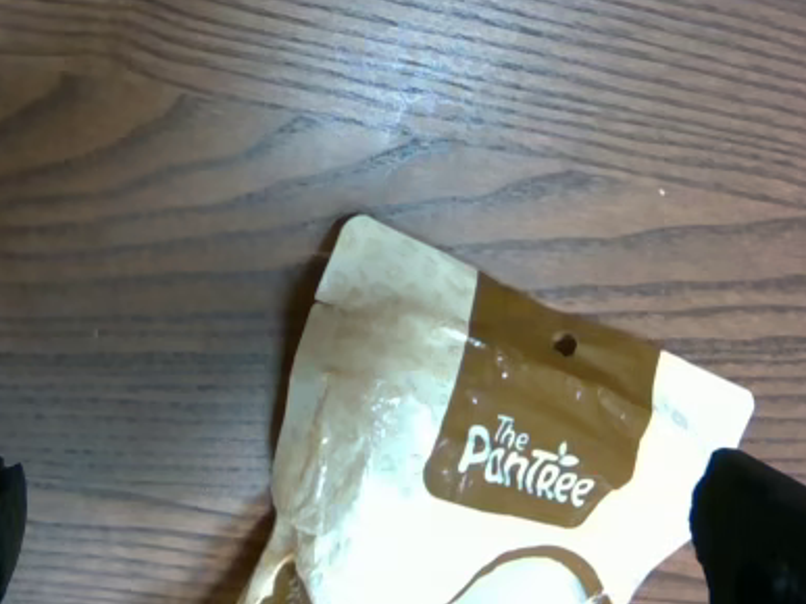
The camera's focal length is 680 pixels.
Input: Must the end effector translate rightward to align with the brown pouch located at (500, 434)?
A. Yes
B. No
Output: A.
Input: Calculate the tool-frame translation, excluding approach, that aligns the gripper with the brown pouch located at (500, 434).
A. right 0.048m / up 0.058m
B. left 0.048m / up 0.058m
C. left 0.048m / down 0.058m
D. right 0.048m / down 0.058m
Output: D.
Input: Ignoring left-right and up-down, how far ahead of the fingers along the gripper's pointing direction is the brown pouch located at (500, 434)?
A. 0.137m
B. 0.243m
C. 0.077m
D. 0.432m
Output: C.
